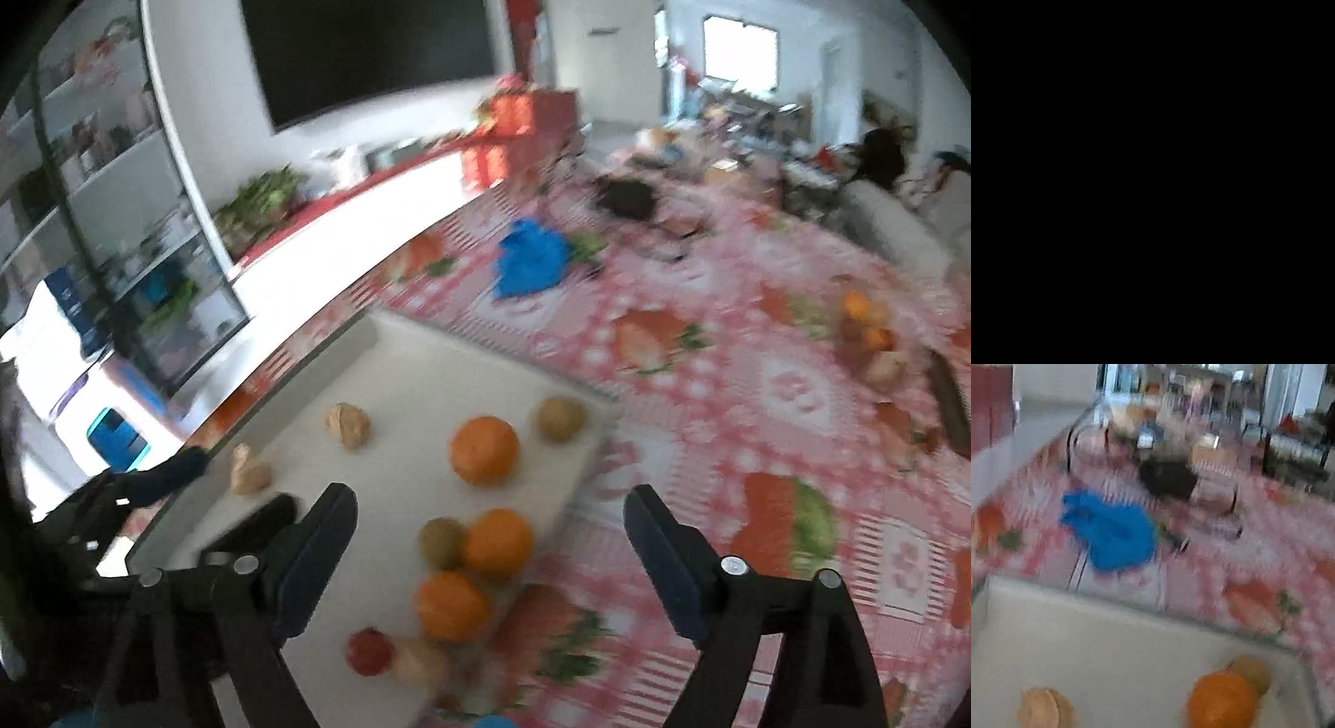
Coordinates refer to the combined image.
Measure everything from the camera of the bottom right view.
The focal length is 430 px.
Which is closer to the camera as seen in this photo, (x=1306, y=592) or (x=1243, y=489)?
(x=1306, y=592)

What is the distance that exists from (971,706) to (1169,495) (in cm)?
40.4

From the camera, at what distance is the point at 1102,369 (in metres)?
4.841

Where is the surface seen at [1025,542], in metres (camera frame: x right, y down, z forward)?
(-0.111, -0.005, 0.367)

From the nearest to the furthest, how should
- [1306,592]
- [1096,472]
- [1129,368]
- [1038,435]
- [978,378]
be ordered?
[1306,592] < [1096,472] < [978,378] < [1038,435] < [1129,368]

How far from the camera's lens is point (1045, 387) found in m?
4.520

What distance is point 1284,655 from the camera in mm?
256

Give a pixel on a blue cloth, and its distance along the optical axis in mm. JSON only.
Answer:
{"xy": [1111, 530], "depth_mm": 396}

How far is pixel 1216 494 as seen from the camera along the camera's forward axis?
2.032 feet

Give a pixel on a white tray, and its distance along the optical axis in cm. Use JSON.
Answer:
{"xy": [1097, 627], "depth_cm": 25.8}

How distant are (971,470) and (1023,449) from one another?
1.906 ft

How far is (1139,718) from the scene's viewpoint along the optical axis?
214mm

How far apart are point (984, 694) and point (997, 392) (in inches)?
112.80

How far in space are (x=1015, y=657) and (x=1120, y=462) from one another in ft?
1.553

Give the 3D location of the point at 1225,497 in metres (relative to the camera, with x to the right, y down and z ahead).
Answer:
(0.106, -0.074, 0.618)

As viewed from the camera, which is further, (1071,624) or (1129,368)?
(1129,368)

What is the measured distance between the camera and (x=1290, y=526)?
1.905ft

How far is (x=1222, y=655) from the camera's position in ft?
0.849

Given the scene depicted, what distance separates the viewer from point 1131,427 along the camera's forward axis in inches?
46.81
